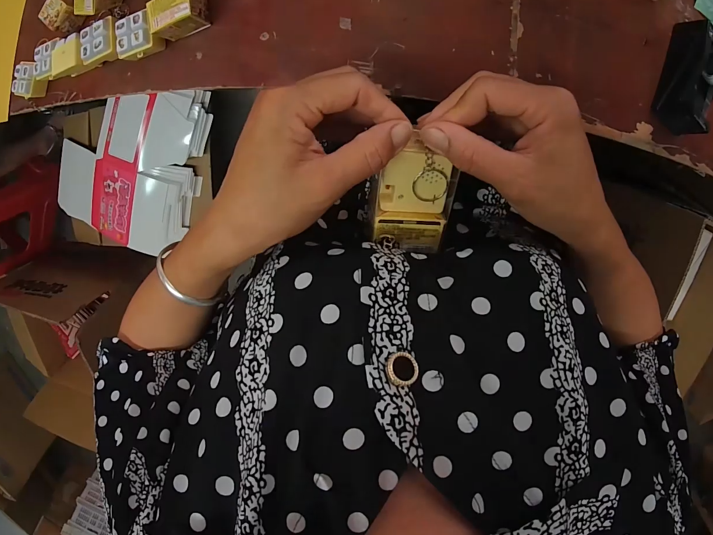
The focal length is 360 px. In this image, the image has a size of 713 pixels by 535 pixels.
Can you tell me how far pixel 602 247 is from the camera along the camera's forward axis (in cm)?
19.7

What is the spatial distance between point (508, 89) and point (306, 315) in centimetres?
16.4

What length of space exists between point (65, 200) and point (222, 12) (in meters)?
0.88

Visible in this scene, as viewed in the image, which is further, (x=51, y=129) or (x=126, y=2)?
(x=51, y=129)

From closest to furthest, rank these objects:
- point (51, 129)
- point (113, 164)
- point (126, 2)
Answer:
1. point (126, 2)
2. point (113, 164)
3. point (51, 129)

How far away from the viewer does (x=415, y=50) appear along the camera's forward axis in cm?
29.0

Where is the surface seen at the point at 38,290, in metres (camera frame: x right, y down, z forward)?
(-0.838, 0.083, 0.671)

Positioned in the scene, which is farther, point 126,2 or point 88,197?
point 88,197

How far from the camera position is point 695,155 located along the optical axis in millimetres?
306

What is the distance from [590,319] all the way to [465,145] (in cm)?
12.8

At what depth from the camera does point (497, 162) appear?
0.18 metres

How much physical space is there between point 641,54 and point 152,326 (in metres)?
0.59

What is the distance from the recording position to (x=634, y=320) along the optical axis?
0.24 metres

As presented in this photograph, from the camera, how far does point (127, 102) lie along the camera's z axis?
663mm

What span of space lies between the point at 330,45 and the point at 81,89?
0.30 m

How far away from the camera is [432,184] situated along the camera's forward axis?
8.88 inches

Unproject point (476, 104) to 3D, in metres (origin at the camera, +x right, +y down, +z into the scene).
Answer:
(0.066, -0.089, 0.176)

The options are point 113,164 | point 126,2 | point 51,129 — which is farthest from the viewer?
point 51,129

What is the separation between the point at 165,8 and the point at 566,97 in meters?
0.33

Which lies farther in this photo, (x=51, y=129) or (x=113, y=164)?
(x=51, y=129)

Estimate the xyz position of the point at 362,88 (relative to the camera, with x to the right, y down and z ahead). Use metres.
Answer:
(0.003, -0.095, 0.177)

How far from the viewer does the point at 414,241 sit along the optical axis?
24.8cm

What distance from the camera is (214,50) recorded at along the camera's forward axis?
28.9 centimetres
